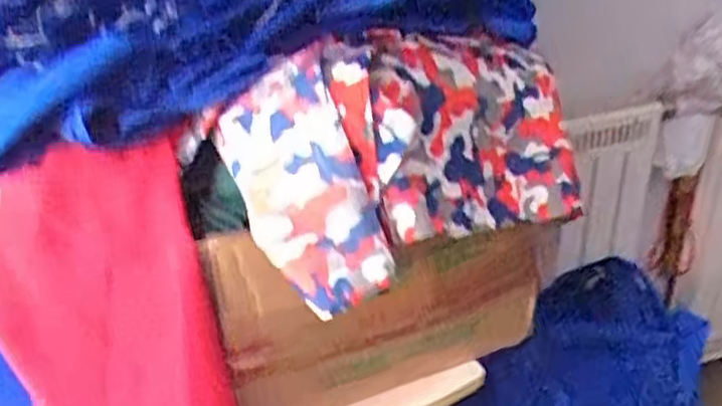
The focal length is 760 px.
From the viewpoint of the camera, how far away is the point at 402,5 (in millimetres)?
801

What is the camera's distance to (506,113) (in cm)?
76.9

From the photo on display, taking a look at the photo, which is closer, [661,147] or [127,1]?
[127,1]

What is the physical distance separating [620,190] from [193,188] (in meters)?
0.873

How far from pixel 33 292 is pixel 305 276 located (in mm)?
222

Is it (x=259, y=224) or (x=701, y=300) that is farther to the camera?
(x=701, y=300)

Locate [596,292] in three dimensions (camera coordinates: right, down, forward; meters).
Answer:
(0.404, 0.154, 1.303)

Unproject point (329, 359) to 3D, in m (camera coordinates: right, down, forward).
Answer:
(-0.032, 0.158, 0.768)

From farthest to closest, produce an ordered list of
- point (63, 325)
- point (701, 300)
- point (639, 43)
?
point (701, 300), point (639, 43), point (63, 325)

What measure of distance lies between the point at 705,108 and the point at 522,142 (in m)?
0.690

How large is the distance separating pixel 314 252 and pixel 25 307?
238mm

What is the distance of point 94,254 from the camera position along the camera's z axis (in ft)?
2.138

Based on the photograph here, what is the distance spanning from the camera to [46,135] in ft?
2.201

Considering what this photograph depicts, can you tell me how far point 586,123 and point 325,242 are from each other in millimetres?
689

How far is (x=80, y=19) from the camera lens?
730 mm

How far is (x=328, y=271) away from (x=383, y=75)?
0.183 m

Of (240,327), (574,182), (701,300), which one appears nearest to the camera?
(240,327)

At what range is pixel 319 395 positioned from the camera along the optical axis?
0.796 meters

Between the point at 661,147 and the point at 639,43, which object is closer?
the point at 639,43

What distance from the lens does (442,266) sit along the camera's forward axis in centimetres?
78.1

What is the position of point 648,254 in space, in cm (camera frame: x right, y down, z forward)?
(54.4, 9.8, 144.3)

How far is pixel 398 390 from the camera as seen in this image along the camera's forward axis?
0.859 metres

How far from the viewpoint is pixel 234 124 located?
2.208 ft
